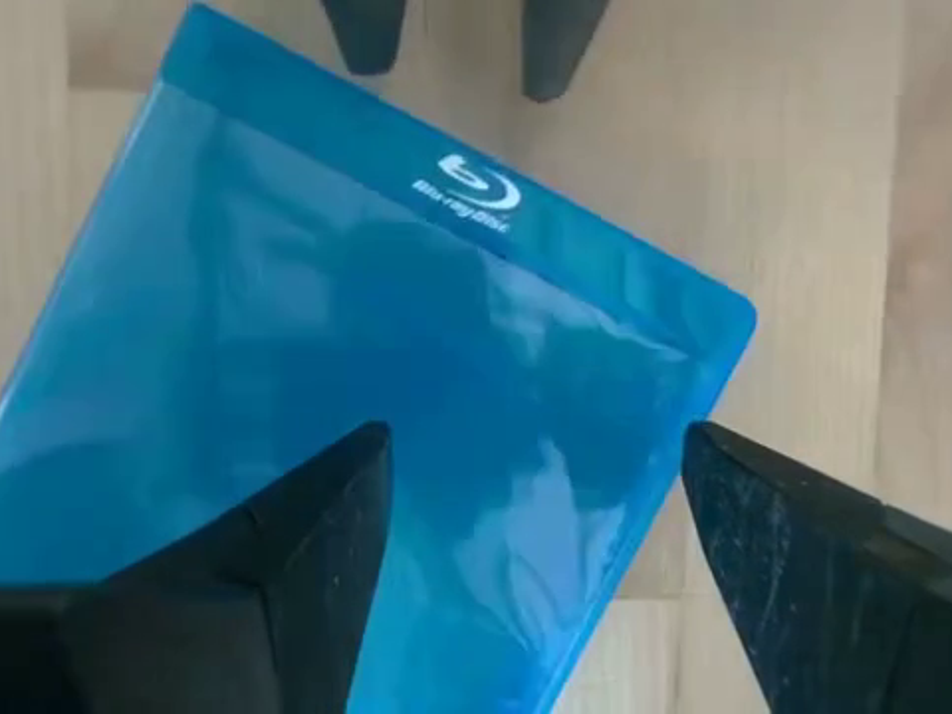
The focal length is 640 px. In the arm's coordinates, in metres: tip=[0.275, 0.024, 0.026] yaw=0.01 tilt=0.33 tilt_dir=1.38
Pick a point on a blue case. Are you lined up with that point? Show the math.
Blue case: pixel (326, 278)
Going straight down, the gripper lands at: (512, 437)
Gap right in the picture ~ -0.040 m
Gap up in the picture ~ 0.033 m
Picture right, in the arm's axes = (cos(yaw), sin(yaw)) = (cos(0.01), sin(0.01)) = (1.000, 0.010)
Picture up, in the arm's axes = (-sin(yaw), cos(yaw)) = (-0.010, 1.000)
Move = gap right * picture right + gap up * picture up = -0.040 * (1.000, 0.010) + 0.033 * (-0.010, 1.000) = (-0.040, 0.033) m
Target = tip + move = (0.275, 0.024) + (-0.040, 0.033) = (0.235, 0.057) m
Length of the move = sqrt((-0.040)**2 + 0.033**2) = 0.052 m
Lined up (within 0.02 m)? 0.052 >= 0.02, so no
